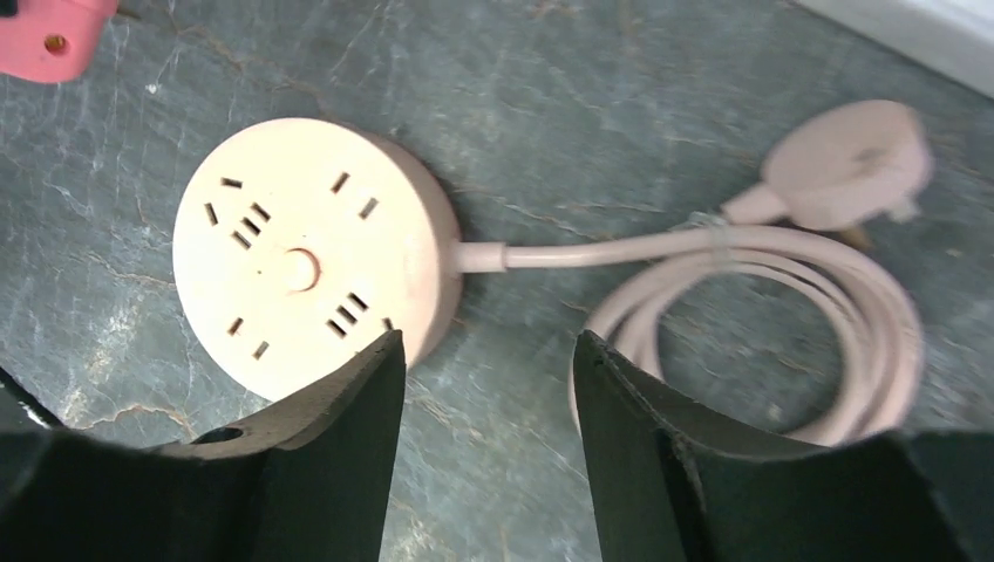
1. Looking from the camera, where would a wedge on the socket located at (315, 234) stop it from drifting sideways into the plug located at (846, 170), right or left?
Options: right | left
right
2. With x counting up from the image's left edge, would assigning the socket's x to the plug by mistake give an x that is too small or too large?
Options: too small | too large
too small
